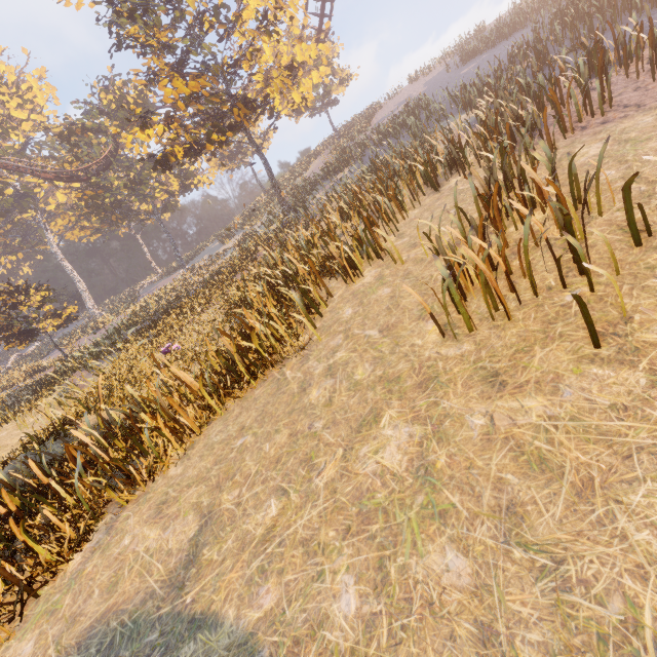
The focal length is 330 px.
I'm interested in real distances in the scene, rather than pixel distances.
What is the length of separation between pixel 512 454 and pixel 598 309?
1968 millimetres

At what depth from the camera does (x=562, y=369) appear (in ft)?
10.6

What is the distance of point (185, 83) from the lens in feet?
47.4

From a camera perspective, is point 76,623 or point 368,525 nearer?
point 368,525

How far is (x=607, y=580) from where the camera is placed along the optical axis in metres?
1.96

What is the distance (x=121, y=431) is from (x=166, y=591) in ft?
15.8

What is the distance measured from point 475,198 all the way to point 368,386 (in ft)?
14.6

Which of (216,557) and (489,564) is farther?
(216,557)

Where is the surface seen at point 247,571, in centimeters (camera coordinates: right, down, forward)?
(-81, 244, 330)

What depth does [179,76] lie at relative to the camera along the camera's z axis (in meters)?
14.4

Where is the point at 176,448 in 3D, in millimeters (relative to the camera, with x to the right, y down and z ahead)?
(-2962, 2324, 6383)

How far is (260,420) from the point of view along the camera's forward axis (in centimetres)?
554

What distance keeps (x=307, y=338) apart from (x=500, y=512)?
5.07 m

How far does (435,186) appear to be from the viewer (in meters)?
10.2

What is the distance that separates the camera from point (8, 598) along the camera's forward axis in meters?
4.58

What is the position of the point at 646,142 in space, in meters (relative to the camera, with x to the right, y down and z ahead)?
(5.41, -3.17, 5.59)

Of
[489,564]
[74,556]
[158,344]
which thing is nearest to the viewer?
[489,564]

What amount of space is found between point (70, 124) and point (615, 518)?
46.4 metres

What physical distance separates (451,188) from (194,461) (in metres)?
9.66

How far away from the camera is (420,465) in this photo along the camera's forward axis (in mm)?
3223

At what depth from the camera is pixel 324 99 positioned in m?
37.5

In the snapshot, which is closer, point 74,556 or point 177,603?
point 177,603

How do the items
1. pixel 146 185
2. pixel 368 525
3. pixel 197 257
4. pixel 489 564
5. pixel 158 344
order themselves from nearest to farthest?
pixel 489 564
pixel 368 525
pixel 158 344
pixel 146 185
pixel 197 257
